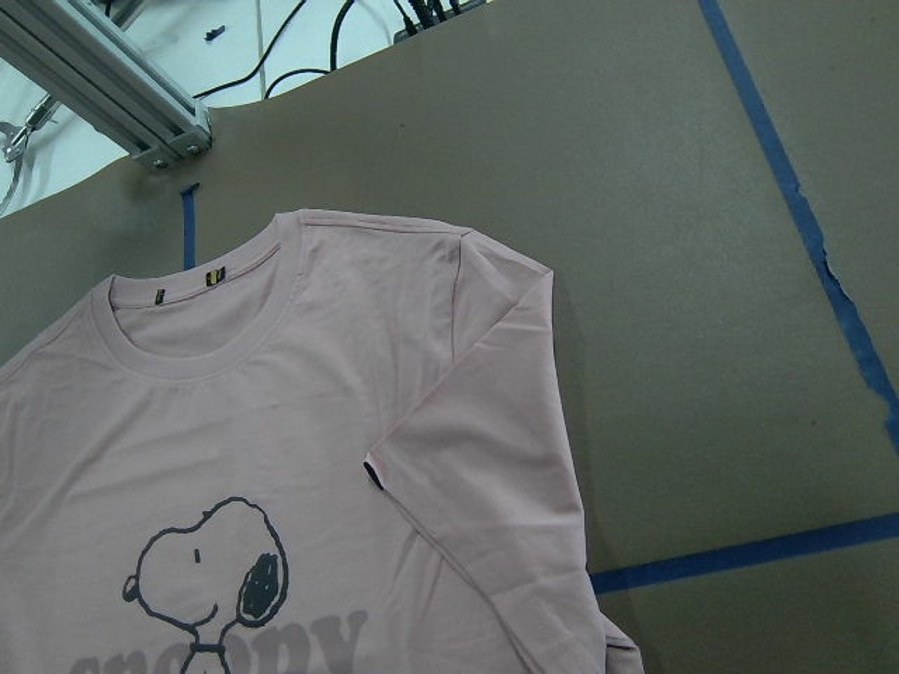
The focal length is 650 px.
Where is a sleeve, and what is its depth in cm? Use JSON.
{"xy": [475, 466], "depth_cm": 36.1}
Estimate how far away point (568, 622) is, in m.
0.312
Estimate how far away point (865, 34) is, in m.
0.373
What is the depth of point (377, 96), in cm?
48.6
